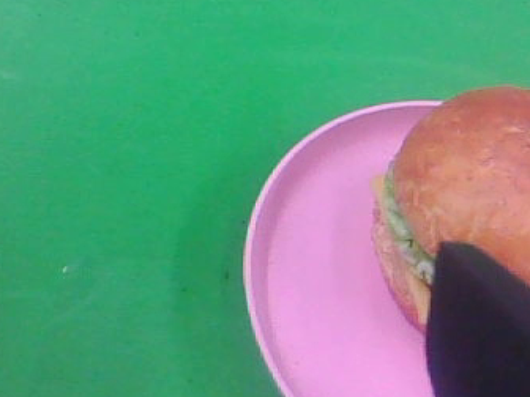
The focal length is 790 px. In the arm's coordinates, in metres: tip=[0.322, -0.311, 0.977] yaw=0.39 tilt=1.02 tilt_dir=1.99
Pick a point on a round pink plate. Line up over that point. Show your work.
Round pink plate: at (320, 322)
Spot straight below the gripper: below the picture
Gap right in the picture ≈ 0.036 m
Gap up in the picture ≈ 0.096 m
Picture right, in the arm's axes = (cos(yaw), sin(yaw)) = (cos(0.39), sin(0.39)) = (0.925, 0.380)
Picture up, in the arm's axes = (-sin(yaw), cos(yaw)) = (-0.380, 0.925)
Move = gap right · picture right + gap up · picture up = 0.036 · (0.925, 0.380) + 0.096 · (-0.380, 0.925) = (-0.003, 0.102) m
Target = tip + move = (0.322, -0.311) + (-0.003, 0.102) = (0.319, -0.209) m
Length of the move = √((-0.003)² + 0.102²) = 0.102 m
Already lined up (within 0.02 m)? 0.102 ≥ 0.02, so no
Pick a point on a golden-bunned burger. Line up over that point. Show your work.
Golden-bunned burger: at (518, 194)
Spot straight below the gripper: below the picture
Gap right in the picture ≈ 0.107 m
Gap up in the picture ≈ 0.112 m
Picture right, in the arm's axes = (cos(yaw), sin(yaw)) = (cos(0.39), sin(0.39)) = (0.925, 0.380)
Picture up, in the arm's axes = (-sin(yaw), cos(yaw)) = (-0.380, 0.925)
Move = gap right · picture right + gap up · picture up = 0.107 · (0.925, 0.380) + 0.112 · (-0.380, 0.925) = (0.056, 0.144) m
Target = tip + move = (0.322, -0.311) + (0.056, 0.144) = (0.378, -0.167) m
Length of the move = √(0.056² + 0.144²) = 0.155 m
Already lined up (within 0.02 m)? 0.155 ≥ 0.02, so no
